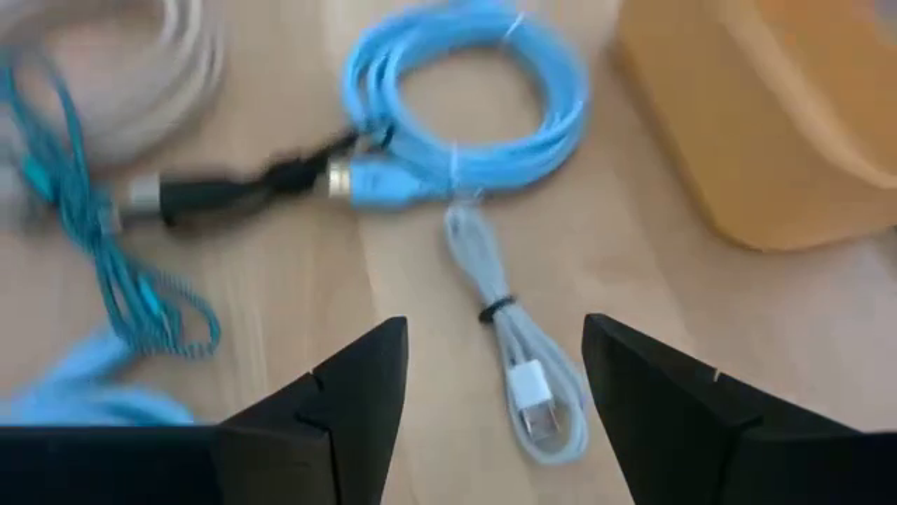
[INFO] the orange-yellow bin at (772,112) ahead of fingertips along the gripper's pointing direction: 3.7 in
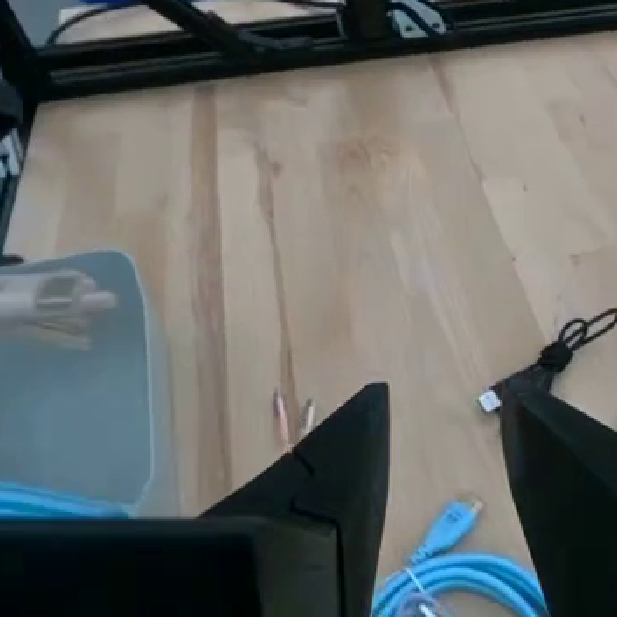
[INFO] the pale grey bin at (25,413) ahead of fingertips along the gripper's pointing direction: 9.6 in
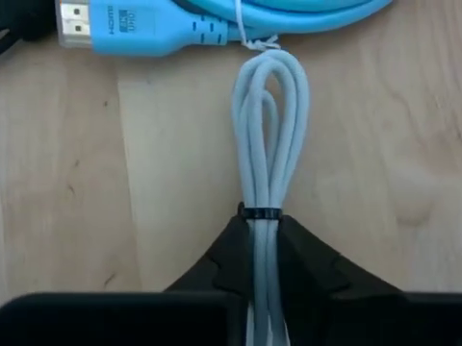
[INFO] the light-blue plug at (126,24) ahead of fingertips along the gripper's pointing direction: 0.7 in
